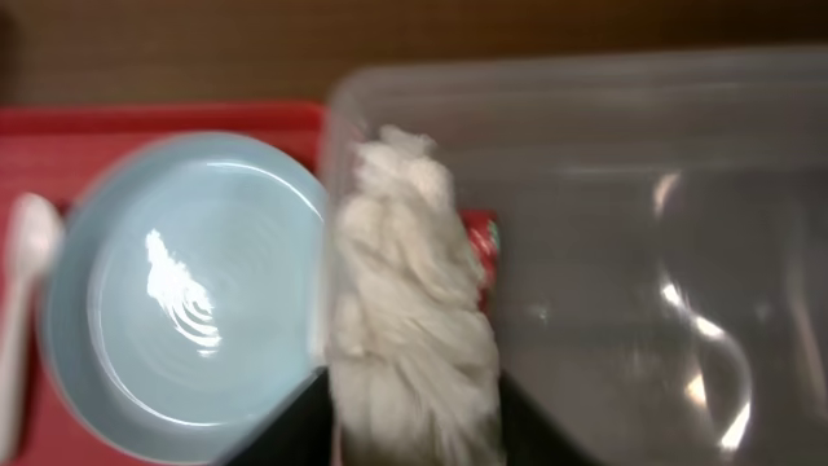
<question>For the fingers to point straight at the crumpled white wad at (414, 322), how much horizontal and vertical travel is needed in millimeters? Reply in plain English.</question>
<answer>The lateral and vertical move bringing the gripper in line with the crumpled white wad at (414, 322) is 1 mm to the right and 21 mm up.</answer>
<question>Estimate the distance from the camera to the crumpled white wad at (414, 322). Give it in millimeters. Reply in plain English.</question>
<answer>Looking through the camera, the crumpled white wad at (414, 322) is about 82 mm away.</answer>
